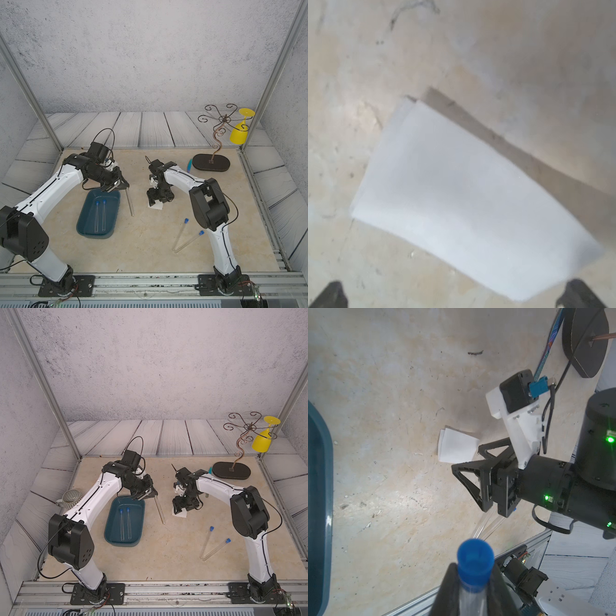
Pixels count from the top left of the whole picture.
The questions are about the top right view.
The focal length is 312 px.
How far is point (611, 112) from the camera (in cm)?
9.2
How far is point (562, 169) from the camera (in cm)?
10.3
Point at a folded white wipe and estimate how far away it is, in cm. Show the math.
Pixel: (470, 204)
Opposite edges: (374, 152), (587, 264)
Apparent span = sqrt((587 - 374)^2 + (264 - 152)^2) = 241 px
Real span ≈ 8.8 cm
Distance = focal length * real span / apparent span = 312 * 8.8 / 241 = 11.4 cm
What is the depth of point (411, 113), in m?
0.11
